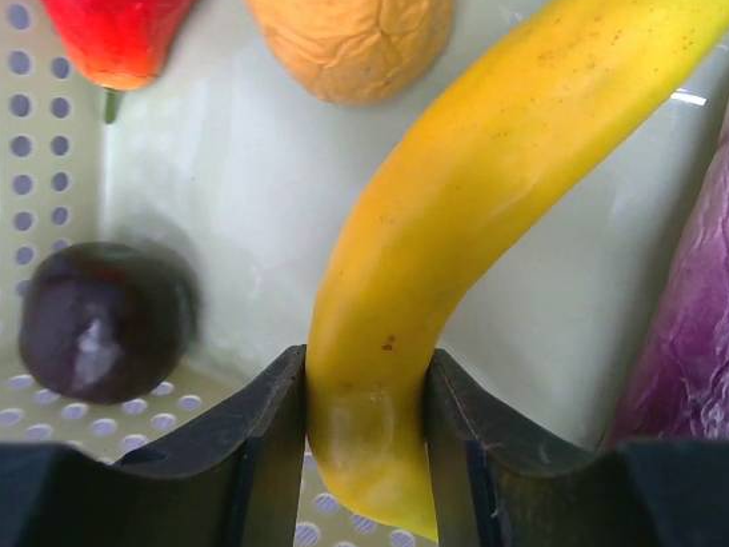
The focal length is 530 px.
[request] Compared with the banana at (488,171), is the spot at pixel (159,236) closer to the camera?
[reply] No
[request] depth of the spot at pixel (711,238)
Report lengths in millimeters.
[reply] Depth: 132 mm.
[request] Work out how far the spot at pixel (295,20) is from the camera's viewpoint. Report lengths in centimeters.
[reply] It's 13.3 cm away.
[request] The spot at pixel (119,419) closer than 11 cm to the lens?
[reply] No
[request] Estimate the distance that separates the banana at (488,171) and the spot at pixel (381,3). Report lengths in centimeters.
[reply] About 6.1 cm.
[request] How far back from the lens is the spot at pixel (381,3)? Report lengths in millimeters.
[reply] Somewhere near 129 mm.
